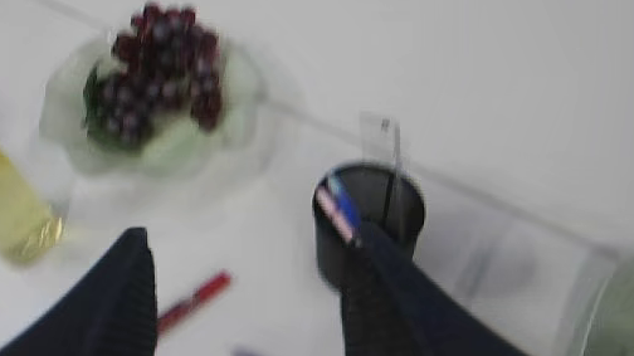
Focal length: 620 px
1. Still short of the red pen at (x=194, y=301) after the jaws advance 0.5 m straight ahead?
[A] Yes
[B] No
B
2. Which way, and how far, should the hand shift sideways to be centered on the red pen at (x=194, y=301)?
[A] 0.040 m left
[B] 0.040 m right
A
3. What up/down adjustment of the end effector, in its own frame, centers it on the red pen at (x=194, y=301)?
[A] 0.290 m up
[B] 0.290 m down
B
